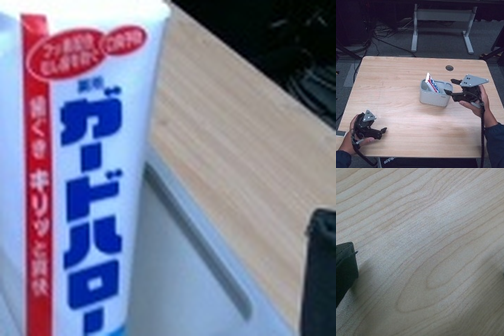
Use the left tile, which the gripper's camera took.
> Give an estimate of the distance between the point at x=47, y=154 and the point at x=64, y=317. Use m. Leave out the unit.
0.048
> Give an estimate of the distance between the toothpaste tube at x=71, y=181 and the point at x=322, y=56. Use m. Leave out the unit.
1.837
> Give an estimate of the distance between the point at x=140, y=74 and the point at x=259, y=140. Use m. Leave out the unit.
0.292
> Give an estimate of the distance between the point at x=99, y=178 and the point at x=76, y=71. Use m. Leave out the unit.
0.029
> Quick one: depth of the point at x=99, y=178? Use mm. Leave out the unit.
167
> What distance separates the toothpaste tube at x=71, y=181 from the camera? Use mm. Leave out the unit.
164
